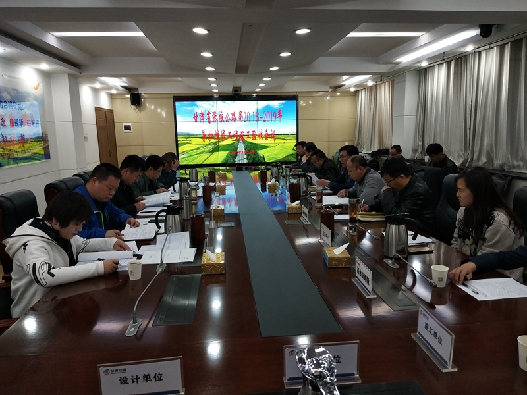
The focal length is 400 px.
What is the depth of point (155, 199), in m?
3.600
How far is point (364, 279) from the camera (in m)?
1.701
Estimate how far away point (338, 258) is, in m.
2.079
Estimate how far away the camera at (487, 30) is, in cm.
408.4
